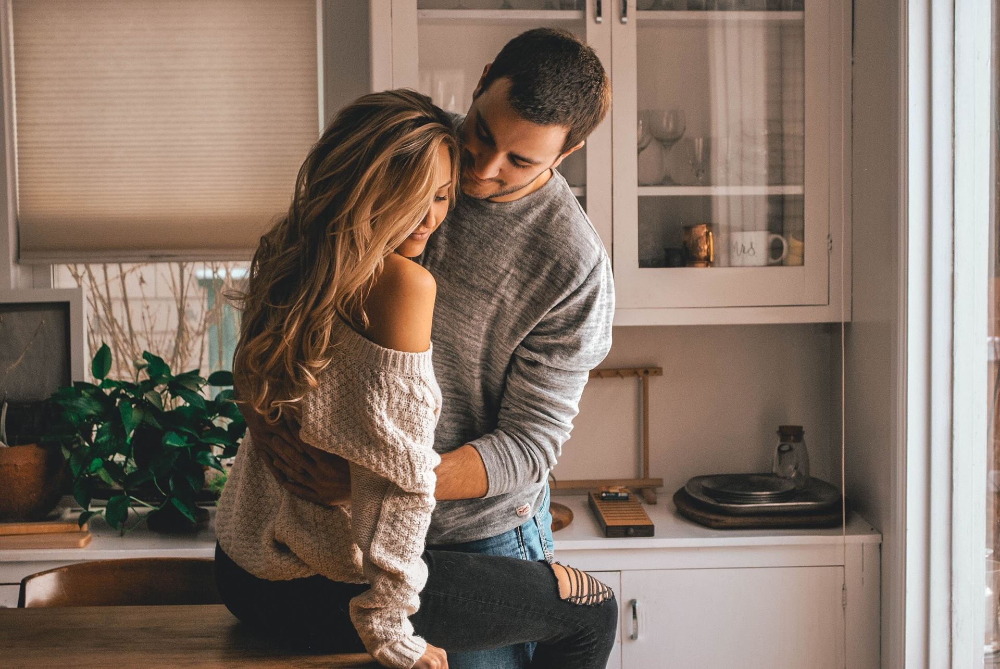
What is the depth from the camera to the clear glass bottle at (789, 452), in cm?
224.8
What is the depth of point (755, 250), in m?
2.127
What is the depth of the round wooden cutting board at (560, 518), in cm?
214.1
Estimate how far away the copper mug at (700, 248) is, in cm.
211.7
